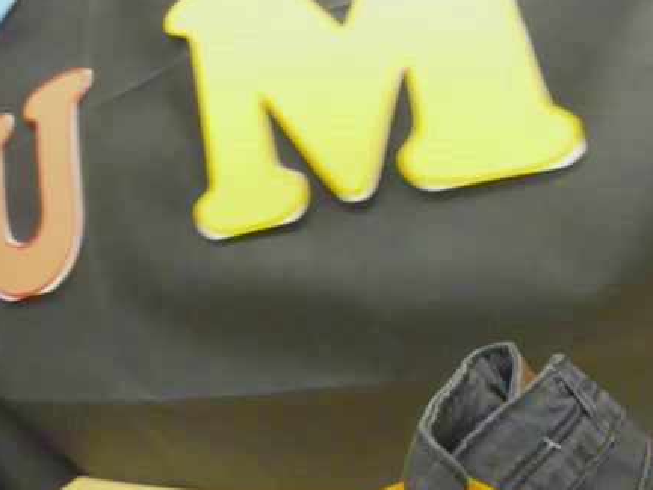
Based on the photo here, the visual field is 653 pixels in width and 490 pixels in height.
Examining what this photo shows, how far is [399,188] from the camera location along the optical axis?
1.456ft

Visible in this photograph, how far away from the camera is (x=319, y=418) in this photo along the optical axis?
0.52 meters

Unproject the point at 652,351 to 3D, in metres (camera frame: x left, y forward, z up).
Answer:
(-0.328, 0.401, -0.121)

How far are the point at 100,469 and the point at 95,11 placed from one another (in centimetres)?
72.1

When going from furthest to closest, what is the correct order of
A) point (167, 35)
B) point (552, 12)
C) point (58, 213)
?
point (58, 213), point (167, 35), point (552, 12)

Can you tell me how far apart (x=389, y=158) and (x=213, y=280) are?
0.24 m

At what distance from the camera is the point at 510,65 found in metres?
0.39

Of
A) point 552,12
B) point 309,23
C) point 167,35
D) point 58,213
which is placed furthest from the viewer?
point 58,213

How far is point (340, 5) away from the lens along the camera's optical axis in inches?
16.95

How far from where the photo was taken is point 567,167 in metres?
0.39

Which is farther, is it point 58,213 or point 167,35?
point 58,213

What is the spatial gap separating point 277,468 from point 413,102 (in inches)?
19.67

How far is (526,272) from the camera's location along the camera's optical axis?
0.42 meters

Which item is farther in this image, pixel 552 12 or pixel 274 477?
pixel 274 477

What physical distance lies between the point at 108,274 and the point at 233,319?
187 mm

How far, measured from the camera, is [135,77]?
532 millimetres

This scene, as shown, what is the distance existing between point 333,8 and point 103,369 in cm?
55.0

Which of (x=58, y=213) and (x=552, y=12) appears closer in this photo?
(x=552, y=12)

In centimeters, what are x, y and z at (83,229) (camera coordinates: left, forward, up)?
(31.4, 56.9, 2.8)

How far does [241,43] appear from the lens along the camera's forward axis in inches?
18.45

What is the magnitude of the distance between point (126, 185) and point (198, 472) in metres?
0.43

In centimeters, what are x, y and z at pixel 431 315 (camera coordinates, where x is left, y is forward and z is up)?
(-10.1, 45.6, -7.7)

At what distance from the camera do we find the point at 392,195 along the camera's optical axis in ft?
1.47
